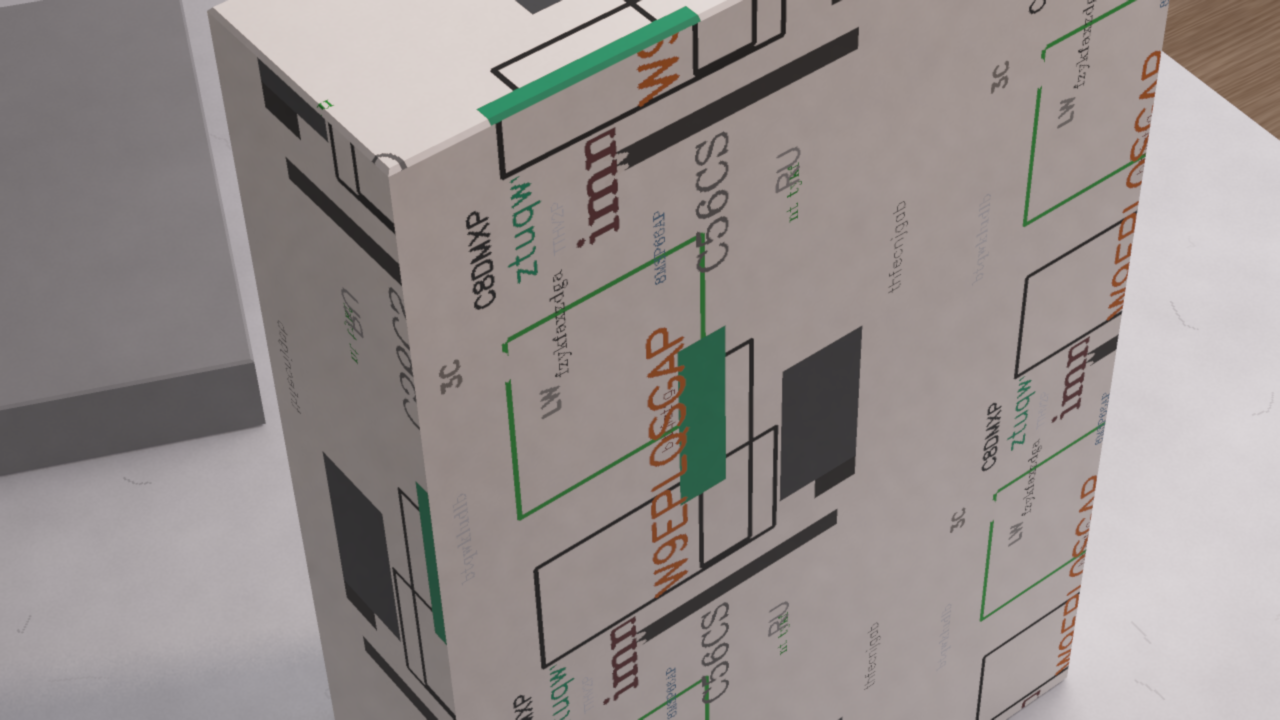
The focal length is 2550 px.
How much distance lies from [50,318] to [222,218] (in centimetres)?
5.8

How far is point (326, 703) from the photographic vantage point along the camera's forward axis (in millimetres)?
629

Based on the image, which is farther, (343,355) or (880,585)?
(880,585)

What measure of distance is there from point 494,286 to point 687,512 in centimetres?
8.9

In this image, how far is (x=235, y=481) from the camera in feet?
2.240

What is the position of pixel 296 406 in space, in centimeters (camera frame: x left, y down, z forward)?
(6.2, 0.8, 46.0)

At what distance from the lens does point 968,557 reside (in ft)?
1.834

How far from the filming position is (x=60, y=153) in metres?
0.742

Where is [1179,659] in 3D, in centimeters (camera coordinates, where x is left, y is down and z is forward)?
(-13.4, 7.4, 63.2)

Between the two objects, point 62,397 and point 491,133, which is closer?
point 491,133

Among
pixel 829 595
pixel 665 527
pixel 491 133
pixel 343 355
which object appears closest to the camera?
pixel 491 133

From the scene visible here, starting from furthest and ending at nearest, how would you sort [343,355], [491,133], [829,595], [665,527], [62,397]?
[62,397]
[829,595]
[665,527]
[343,355]
[491,133]

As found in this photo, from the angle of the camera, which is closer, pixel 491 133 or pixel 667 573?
pixel 491 133

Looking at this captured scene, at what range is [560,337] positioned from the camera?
422mm

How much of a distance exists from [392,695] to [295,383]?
0.074m

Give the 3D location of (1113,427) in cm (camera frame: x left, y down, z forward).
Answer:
(-12.8, 1.8, 68.9)

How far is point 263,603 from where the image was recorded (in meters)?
0.652

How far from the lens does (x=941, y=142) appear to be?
0.461m

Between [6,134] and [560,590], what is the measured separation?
349 millimetres

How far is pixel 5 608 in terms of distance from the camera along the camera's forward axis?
65.3 cm

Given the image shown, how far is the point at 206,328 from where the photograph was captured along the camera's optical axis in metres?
0.688

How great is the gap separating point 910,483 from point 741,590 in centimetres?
4.5

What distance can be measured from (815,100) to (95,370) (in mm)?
307
